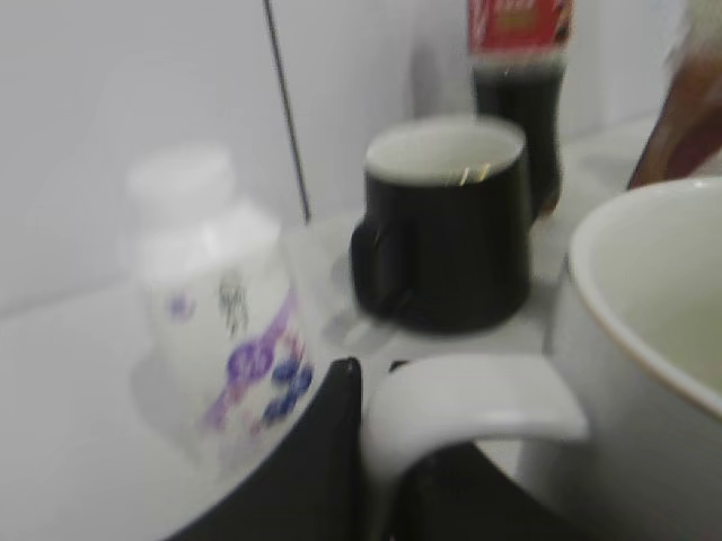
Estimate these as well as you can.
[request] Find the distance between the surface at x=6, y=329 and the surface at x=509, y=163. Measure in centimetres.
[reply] Measured in 3D, the distance from the surface at x=6, y=329 to the surface at x=509, y=163 is 31.0 cm.
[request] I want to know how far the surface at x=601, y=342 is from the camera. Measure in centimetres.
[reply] The range from the camera to the surface at x=601, y=342 is 7.2 cm.
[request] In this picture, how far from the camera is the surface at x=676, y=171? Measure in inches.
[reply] The camera is separated from the surface at x=676, y=171 by 8.1 in.
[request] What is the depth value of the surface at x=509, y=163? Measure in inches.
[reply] The surface at x=509, y=163 appears at a camera distance of 10.1 in.
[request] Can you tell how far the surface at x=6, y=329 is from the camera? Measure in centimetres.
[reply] Along the camera's viewing axis, the surface at x=6, y=329 is 34.2 cm out.
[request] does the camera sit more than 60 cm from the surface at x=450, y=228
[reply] no
